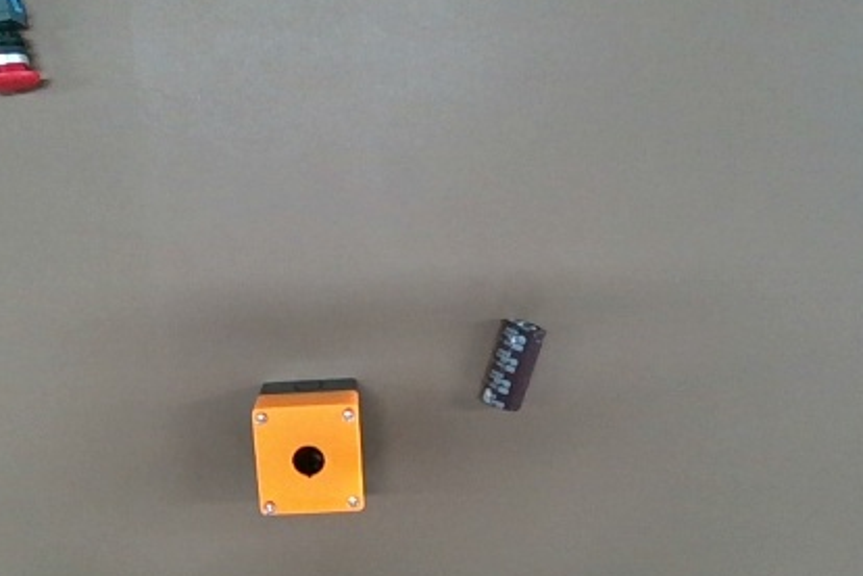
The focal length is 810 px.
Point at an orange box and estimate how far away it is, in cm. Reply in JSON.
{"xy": [303, 420], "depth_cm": 54.5}
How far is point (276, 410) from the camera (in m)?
0.545
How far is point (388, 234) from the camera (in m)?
0.575
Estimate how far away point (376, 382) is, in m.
0.602
